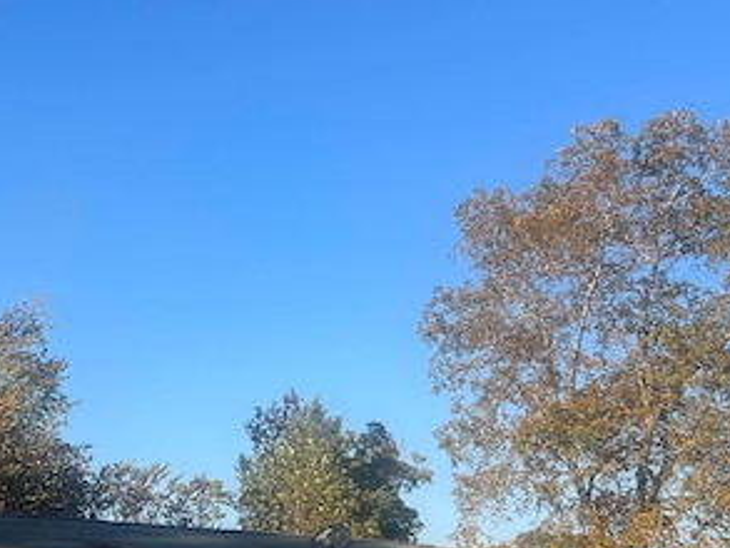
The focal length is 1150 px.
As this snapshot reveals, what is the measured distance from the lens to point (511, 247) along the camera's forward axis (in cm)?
3392

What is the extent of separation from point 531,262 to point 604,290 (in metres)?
2.15

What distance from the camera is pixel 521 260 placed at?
33.8m

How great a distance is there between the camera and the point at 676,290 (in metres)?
32.9

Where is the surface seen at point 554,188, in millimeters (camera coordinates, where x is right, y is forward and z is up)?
(5444, 34025, 2475)

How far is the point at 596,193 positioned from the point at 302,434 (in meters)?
27.6

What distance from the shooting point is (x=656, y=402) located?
3148 cm

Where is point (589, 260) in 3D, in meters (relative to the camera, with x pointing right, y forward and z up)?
(6.27, 33.11, 0.37)

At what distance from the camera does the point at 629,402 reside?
105 feet

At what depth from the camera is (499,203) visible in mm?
34362

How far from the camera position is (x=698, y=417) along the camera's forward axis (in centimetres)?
3089

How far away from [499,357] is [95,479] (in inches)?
520

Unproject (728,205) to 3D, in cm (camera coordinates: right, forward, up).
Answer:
(989, 3248, 185)

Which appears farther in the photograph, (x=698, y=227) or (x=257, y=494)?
(x=257, y=494)

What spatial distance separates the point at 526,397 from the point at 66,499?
1350cm

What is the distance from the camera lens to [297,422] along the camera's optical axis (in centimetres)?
5885

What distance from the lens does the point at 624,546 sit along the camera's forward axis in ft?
102

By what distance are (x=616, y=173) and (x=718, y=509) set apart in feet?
31.8

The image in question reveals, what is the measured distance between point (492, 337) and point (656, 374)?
468 cm
